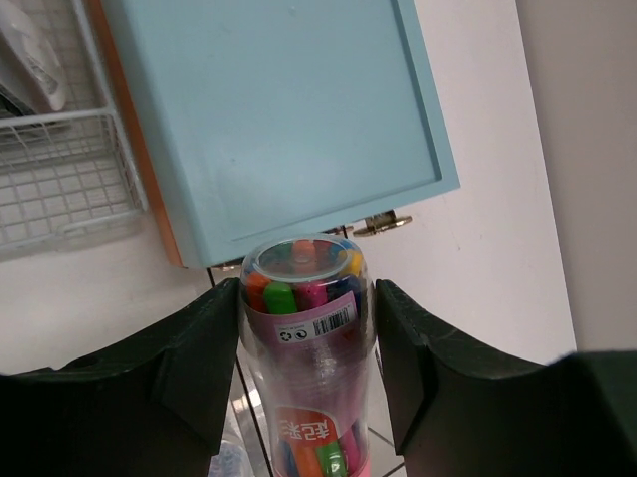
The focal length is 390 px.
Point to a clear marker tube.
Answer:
(305, 283)

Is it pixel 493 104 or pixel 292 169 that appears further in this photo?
pixel 493 104

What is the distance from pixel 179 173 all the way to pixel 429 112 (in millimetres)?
148

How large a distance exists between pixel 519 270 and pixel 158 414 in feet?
1.614

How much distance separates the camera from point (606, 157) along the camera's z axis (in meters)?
0.458

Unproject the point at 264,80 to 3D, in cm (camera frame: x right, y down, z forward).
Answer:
(-2.6, -7.7, 19.2)

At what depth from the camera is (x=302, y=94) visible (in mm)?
201

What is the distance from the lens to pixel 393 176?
223mm

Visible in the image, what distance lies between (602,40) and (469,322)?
0.353 meters

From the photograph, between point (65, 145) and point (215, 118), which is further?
point (65, 145)

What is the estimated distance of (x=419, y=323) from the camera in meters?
0.097

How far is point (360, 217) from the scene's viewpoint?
8.26 inches

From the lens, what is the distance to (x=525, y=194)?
19.40 inches

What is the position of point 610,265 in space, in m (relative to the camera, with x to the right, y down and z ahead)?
(0.361, 0.033, 0.477)

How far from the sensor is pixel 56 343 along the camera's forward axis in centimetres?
27.1

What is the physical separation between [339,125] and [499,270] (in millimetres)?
342

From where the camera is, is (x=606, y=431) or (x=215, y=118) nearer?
(x=606, y=431)

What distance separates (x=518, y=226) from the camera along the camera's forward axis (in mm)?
483
